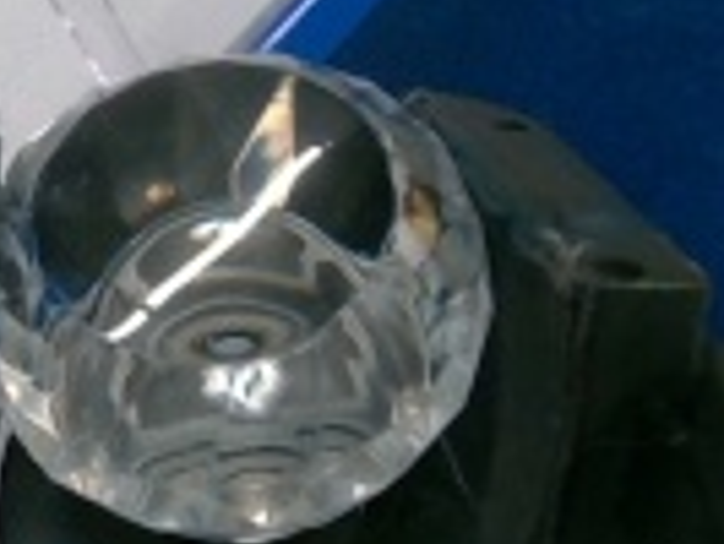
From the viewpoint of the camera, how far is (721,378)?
0.081 meters

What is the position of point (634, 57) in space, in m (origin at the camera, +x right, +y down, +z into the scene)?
(0.032, -0.026, 0.154)

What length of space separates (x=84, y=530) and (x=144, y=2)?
96 mm

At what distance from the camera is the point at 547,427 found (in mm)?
87

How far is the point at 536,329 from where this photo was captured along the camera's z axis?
8.8 centimetres

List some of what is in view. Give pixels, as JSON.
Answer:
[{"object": "stamp", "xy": [231, 296]}]

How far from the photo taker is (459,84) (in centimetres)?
15.0

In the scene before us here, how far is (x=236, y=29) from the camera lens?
17.2cm

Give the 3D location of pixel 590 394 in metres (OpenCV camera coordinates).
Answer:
(0.015, 0.008, 0.085)

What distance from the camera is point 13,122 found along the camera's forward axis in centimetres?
16.3

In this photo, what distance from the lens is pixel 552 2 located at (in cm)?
15.7

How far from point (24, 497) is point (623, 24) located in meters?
0.096

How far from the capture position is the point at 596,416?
0.086 metres
